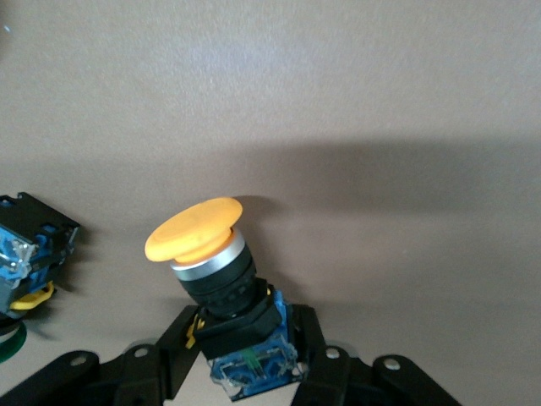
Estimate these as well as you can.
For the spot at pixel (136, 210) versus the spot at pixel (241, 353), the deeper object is the spot at pixel (136, 210).
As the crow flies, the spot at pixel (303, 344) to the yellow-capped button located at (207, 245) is 6 cm.
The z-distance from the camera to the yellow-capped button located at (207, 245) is 12 cm.
